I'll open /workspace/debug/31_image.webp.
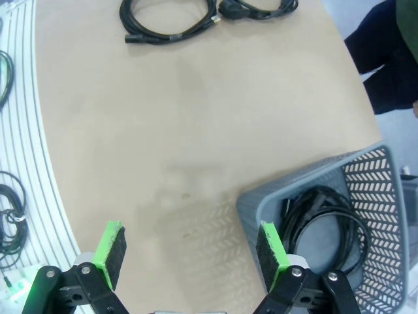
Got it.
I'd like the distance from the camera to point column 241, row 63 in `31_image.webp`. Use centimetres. 36.7 centimeters.
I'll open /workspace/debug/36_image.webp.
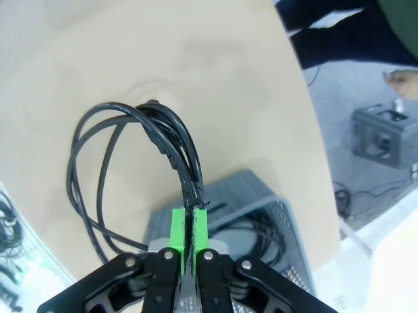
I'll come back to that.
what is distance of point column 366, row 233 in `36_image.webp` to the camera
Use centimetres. 150.4 centimeters.
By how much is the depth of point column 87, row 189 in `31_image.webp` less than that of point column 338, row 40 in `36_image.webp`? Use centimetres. 29.3 centimeters.
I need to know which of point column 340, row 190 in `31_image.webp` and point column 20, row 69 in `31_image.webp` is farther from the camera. Point column 20, row 69 in `31_image.webp`.
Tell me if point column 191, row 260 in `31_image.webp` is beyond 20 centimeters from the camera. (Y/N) Y.
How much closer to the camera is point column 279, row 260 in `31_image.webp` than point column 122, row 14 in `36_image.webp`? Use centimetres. 19.0 centimeters.
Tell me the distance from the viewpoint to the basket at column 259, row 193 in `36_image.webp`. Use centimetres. 29.5 centimeters.
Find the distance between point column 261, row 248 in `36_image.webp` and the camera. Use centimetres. 43.9 centimeters.
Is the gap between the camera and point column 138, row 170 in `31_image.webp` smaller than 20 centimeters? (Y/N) N.
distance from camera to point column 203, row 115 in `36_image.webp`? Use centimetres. 35.7 centimeters.
